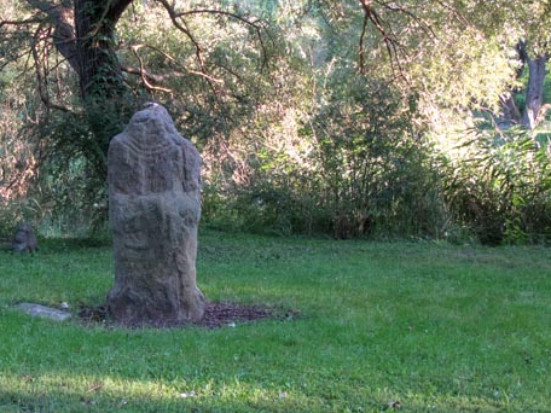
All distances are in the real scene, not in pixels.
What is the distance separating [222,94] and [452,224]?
4.19 m

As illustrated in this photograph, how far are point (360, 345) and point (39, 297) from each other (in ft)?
10.6

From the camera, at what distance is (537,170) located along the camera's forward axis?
575 inches

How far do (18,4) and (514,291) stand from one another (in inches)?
341

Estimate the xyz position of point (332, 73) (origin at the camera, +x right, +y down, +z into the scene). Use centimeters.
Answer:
(92, -221, 1519)

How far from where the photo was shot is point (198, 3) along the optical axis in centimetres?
1473

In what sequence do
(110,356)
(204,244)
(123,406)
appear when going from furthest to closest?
(204,244), (110,356), (123,406)

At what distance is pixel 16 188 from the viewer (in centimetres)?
1295

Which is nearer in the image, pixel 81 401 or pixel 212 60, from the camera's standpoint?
pixel 81 401

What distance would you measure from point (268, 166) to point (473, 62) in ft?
11.1

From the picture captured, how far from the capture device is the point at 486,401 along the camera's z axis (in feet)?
18.7

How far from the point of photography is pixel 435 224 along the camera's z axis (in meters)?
14.3

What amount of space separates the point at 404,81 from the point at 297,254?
3467mm

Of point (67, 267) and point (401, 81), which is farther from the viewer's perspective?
point (401, 81)

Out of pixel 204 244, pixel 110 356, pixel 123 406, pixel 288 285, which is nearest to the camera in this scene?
pixel 123 406

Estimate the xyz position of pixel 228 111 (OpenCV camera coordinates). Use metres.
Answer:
(-0.68, -1.37, 13.01)

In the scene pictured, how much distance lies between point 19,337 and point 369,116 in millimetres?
8407

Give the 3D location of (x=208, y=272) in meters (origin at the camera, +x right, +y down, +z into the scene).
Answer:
(-0.77, 0.75, 10.27)

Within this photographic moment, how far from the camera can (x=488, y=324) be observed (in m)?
8.00

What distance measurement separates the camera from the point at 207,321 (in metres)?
7.84

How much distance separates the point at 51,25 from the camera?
12.2 meters

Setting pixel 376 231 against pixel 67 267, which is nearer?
pixel 67 267

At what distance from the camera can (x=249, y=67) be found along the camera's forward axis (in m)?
13.6
